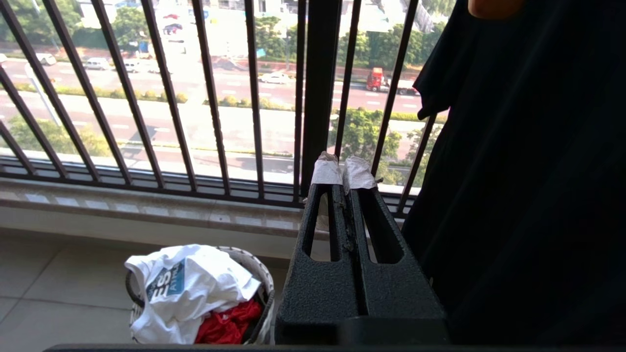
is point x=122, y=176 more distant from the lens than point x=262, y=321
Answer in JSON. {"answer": true}
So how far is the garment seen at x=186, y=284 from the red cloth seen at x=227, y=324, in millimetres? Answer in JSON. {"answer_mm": 147}
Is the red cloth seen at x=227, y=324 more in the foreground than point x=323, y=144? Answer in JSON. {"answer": true}
